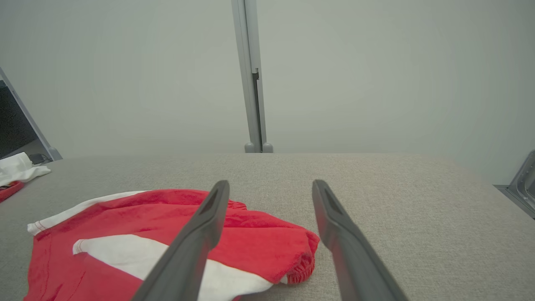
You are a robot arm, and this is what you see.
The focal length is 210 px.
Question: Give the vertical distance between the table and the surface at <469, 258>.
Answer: Relative to the table, the height of the surface at <469, 258> is 0.0 in.

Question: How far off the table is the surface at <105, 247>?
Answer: Relative to the table, the height of the surface at <105, 247> is 1.2 in.

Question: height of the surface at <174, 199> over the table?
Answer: Relative to the table, the height of the surface at <174, 199> is 1.4 in.

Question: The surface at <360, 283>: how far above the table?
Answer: Measured up from the table, the surface at <360, 283> is at 6.0 in.

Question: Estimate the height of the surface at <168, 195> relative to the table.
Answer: Measured up from the table, the surface at <168, 195> is at 1.5 in.

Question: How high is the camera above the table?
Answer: The lens's height over the table is 8.4 in.

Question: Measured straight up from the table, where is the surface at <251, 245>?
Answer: Relative to the table, the height of the surface at <251, 245> is 1.9 in.

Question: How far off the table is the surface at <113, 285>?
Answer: Relative to the table, the height of the surface at <113, 285> is 0.9 in.

